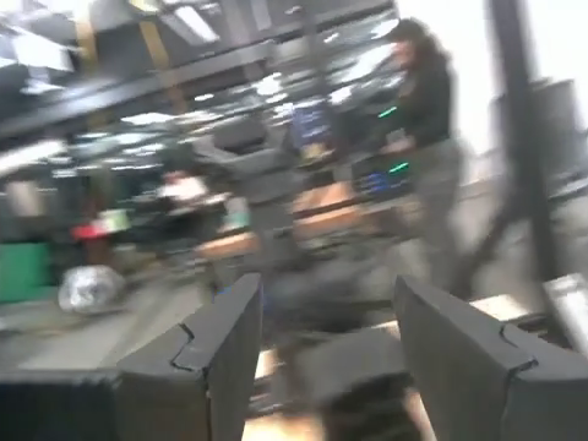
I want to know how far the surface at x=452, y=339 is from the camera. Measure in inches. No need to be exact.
3 inches
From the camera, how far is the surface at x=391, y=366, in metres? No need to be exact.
0.19 metres
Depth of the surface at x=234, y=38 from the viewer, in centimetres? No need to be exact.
367 centimetres
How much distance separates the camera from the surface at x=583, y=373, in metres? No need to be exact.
0.06 metres
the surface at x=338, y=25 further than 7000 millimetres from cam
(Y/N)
N
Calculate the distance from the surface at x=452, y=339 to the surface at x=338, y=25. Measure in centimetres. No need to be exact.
385 centimetres
